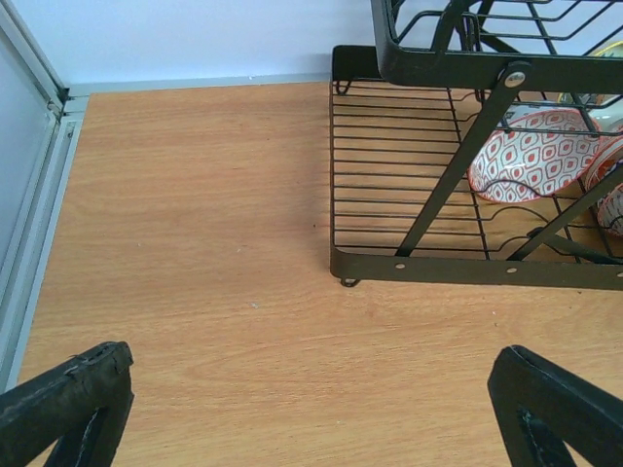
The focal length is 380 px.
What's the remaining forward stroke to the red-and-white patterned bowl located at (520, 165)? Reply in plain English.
About 12.7 in, forward only.
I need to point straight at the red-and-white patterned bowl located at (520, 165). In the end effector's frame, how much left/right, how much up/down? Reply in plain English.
It's 8.6 in to the right and 1.6 in down in the gripper's frame.
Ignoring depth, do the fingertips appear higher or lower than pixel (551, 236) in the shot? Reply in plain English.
The fingertips are lower in the shot.
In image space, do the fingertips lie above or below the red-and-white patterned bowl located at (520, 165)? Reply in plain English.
In the photo, the fingertips are below the red-and-white patterned bowl located at (520, 165).
